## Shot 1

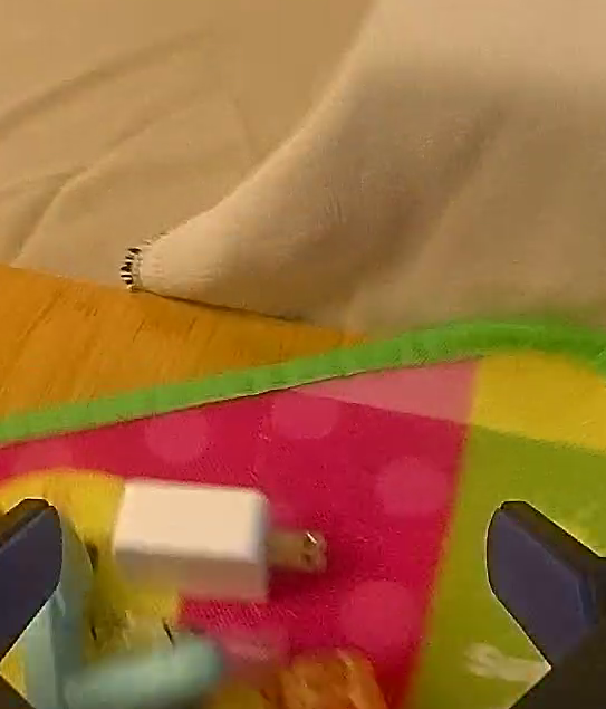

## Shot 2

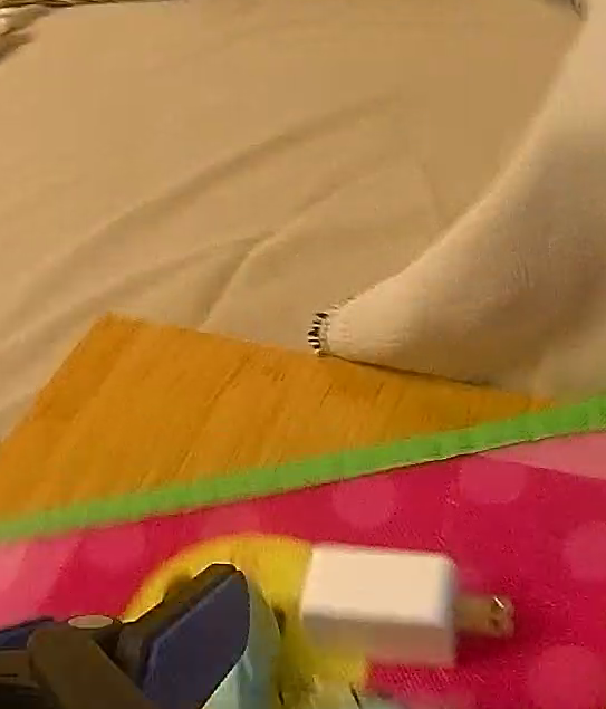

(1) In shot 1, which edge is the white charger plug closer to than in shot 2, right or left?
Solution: Left.
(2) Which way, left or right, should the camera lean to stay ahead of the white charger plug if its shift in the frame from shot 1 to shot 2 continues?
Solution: Right.
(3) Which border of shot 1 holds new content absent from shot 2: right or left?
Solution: Right.
